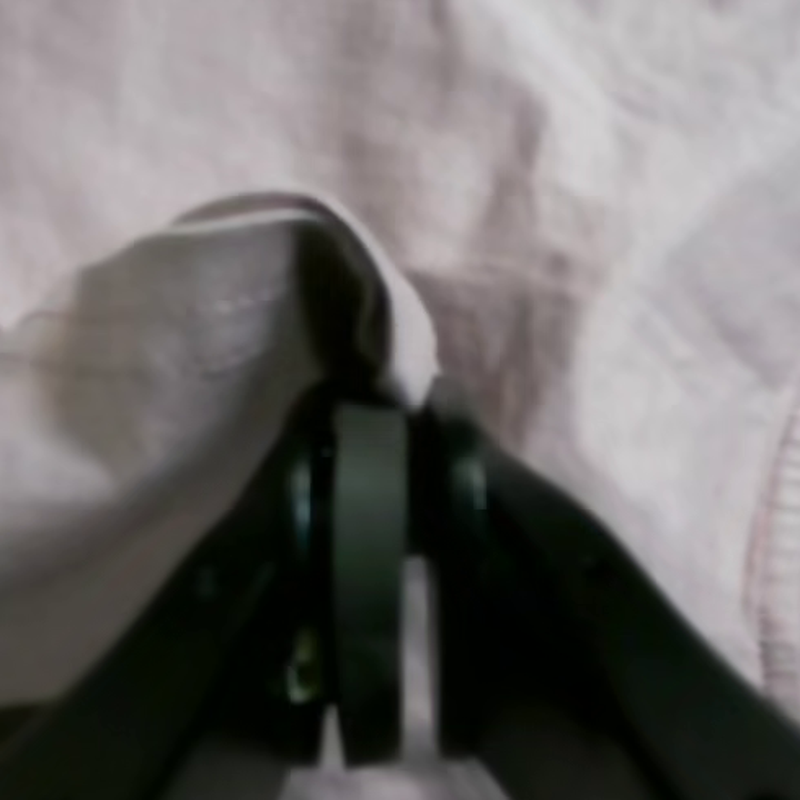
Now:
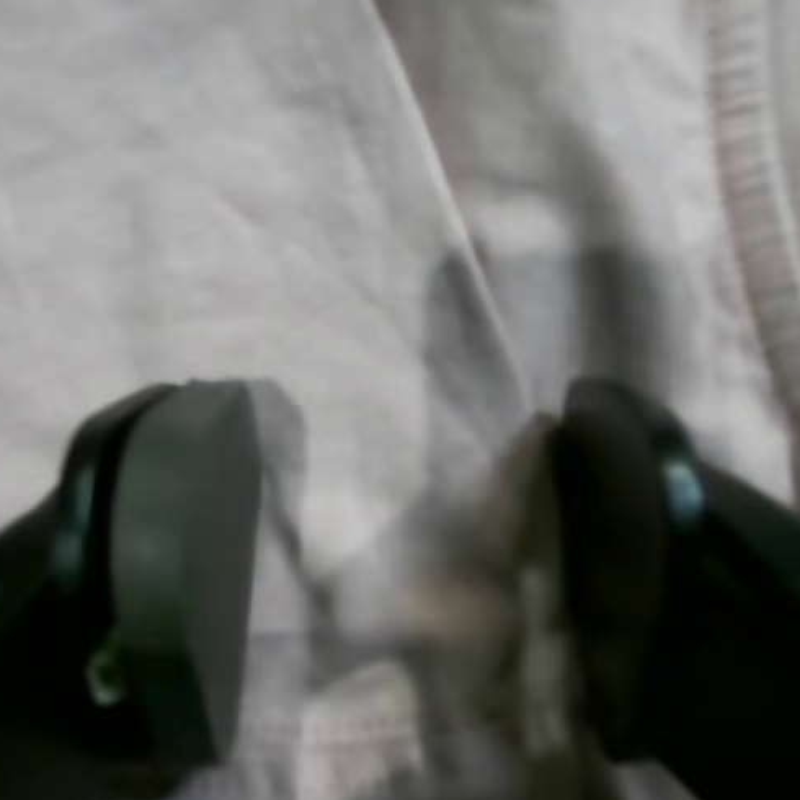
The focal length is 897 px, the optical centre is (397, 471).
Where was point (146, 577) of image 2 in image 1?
moved
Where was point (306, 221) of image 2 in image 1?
out of view
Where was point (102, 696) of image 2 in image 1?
on the gripper
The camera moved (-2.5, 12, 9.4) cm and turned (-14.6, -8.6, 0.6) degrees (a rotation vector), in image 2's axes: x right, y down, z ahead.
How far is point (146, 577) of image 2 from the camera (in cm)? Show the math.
Same point in image 1: it moved, so can't triangulate
Estimated depth ≈ 8.2 cm
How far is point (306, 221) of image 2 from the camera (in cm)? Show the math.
Same point in image 1: out of view, so can't triangulate
Estimated depth ≈ 11.7 cm
